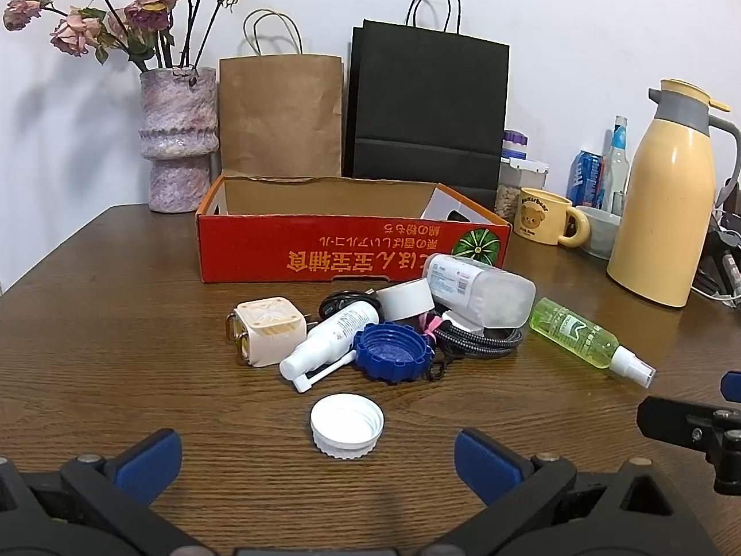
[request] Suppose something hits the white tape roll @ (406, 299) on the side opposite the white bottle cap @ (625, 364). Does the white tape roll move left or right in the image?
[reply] right
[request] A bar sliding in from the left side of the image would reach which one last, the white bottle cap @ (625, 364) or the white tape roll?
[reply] the white bottle cap
